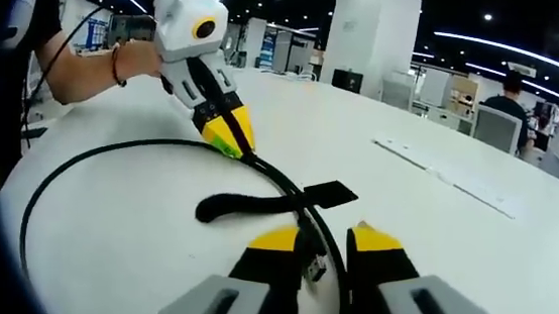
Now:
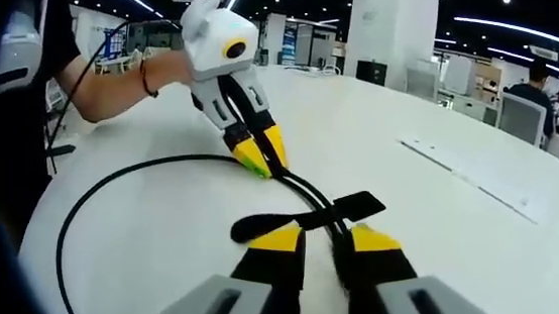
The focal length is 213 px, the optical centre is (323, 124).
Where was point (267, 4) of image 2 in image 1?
[250, 8]
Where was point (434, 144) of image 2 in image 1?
[408, 145]
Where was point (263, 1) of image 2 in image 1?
[246, 4]
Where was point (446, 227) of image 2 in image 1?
[422, 219]
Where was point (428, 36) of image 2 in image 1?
[406, 49]
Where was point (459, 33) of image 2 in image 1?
[438, 48]
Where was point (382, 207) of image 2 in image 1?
[354, 196]
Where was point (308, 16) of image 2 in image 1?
[288, 23]
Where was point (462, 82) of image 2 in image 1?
[438, 94]
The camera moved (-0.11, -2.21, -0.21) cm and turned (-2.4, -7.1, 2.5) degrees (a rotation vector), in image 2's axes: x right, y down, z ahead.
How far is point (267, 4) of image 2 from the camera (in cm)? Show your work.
Same point in image 1: (250, 8)
Lens distortion: too large to triangulate
Estimated depth ≈ 495.7 cm
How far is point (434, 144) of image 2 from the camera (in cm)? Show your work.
Same point in image 1: (408, 145)
Lens distortion: too large to triangulate
Estimated depth ≈ 37.7 cm
